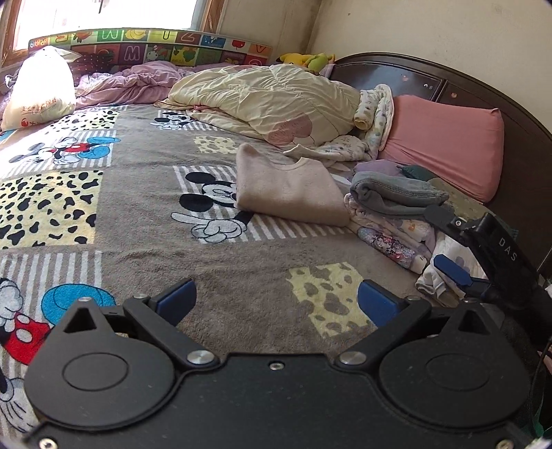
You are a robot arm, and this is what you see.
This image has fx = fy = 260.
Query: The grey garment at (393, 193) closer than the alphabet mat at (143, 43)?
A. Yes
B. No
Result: A
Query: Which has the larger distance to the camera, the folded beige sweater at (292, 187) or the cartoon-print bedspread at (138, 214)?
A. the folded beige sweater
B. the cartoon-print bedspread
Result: A
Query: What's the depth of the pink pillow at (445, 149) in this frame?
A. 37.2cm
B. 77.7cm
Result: B
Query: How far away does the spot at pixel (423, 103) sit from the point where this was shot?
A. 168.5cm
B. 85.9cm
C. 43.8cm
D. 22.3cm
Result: B
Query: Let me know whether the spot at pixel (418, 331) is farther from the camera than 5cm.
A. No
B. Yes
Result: B
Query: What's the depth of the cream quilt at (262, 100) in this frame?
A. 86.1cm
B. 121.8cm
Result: A
